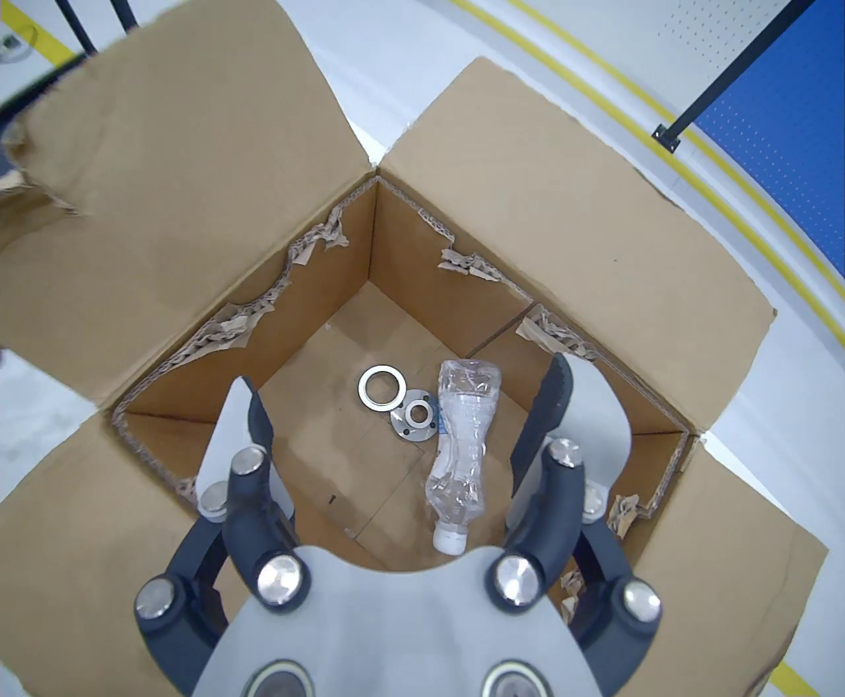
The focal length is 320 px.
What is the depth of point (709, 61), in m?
1.12
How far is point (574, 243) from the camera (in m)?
0.23
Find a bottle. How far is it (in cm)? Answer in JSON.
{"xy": [467, 385], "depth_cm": 32.0}
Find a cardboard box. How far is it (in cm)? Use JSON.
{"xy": [233, 233], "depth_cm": 18.7}
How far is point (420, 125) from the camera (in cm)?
23.0
